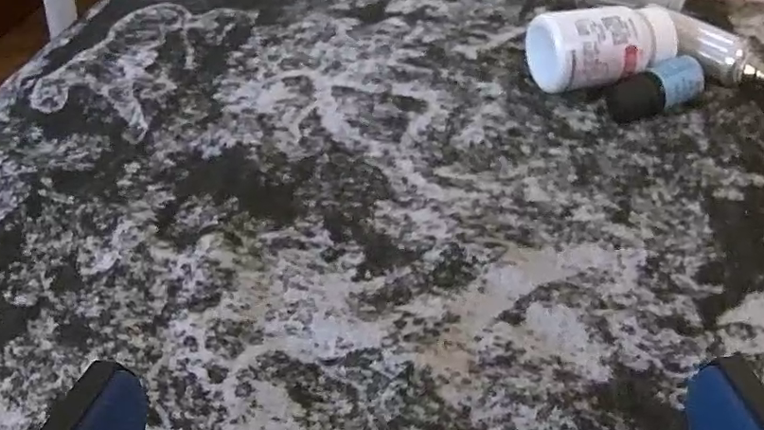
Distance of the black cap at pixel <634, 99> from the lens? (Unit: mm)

About 323 mm.

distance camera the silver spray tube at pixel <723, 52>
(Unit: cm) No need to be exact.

About 34 cm.

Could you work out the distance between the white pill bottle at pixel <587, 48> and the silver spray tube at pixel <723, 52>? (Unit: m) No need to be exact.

About 0.08 m.

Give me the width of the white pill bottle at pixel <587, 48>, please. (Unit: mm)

About 41 mm.

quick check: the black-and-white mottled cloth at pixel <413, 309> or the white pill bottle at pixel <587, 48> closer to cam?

The black-and-white mottled cloth.

